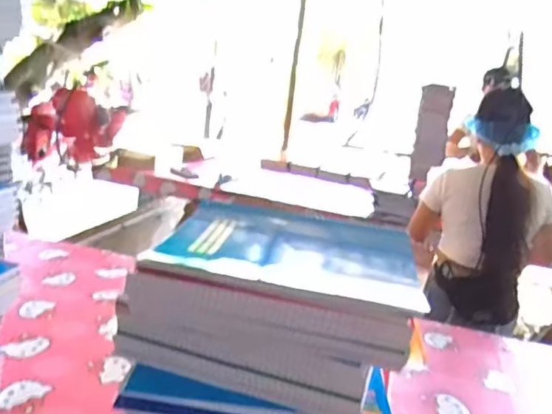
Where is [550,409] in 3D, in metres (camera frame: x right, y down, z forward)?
(0.484, 0.358, 0.965)

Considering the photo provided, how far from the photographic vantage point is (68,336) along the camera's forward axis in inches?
39.59

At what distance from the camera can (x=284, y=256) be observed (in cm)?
52.0

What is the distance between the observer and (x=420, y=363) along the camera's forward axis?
3.494 ft

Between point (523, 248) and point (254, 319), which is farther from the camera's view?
point (523, 248)

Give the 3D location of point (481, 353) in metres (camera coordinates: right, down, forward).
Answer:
(0.429, 0.307, 1.143)

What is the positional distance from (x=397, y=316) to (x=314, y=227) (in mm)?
148

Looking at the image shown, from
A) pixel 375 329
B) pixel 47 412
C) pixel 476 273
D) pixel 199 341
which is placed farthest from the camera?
pixel 476 273

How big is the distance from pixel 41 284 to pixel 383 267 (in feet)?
3.042

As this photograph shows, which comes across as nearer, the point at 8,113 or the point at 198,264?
the point at 198,264

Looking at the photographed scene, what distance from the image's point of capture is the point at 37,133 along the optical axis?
2102mm

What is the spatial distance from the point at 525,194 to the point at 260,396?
141.2 cm

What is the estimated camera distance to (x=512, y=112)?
1.688 m

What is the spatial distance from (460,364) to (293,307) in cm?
75.6

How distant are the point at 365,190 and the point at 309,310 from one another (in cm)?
182.7

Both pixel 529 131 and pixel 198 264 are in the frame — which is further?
pixel 529 131

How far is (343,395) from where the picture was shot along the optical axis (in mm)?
486

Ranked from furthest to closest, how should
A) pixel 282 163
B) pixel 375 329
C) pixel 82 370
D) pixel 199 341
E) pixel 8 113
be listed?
pixel 282 163 > pixel 82 370 > pixel 8 113 > pixel 199 341 > pixel 375 329

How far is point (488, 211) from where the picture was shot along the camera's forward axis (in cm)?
164.4

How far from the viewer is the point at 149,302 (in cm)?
49.2

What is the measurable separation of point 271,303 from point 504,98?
1464mm

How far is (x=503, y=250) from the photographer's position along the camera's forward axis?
1.665 meters

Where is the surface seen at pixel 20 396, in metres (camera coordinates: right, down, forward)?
(-0.389, 0.289, 0.833)
